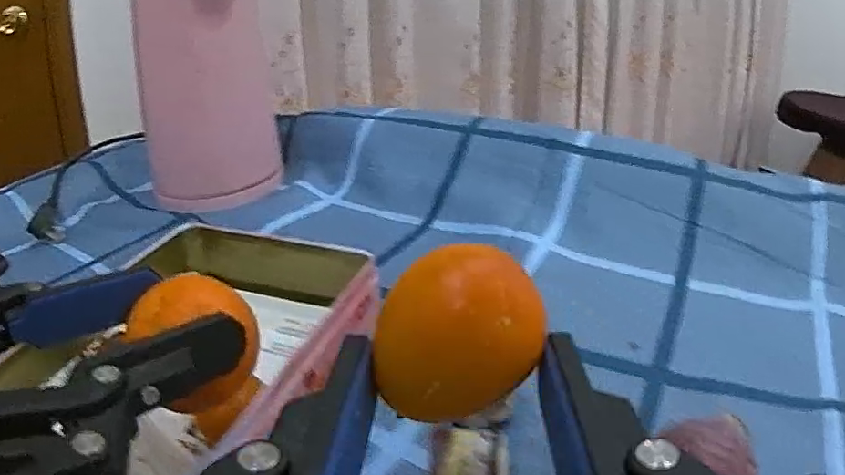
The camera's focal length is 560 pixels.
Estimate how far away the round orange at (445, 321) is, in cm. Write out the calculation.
Actual size: about 3.2 cm
Opposite edges: (409, 267), (497, 399)
Size in pixels = sqrt((497 - 409)^2 + (399 - 267)^2) = 159 px
Distance from the camera = focal length * actual size / size in pixels = 560 * 3.2 / 159 = 11.3 cm
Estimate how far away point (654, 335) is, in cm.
31.5
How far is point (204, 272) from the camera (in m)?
0.365
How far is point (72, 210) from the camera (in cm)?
45.7
